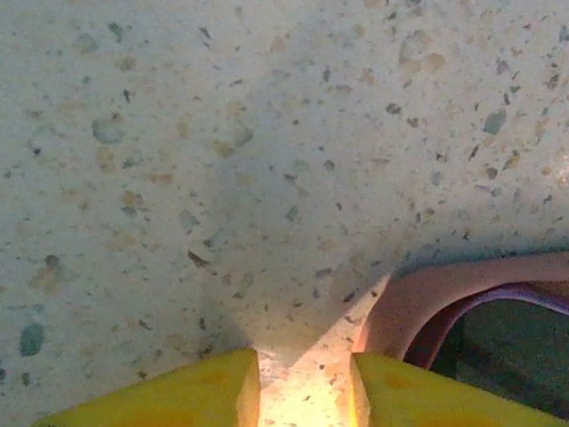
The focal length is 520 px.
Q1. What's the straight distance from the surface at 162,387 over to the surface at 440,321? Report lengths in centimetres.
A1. 4.9 centimetres

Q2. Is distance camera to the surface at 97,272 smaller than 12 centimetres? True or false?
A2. true

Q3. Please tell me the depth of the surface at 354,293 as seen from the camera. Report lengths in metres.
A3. 0.097 metres

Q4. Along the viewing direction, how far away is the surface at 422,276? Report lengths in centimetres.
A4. 9.7 centimetres

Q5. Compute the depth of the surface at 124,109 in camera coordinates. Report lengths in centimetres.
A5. 7.0 centimetres

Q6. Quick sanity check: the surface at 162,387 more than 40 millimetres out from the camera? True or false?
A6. true

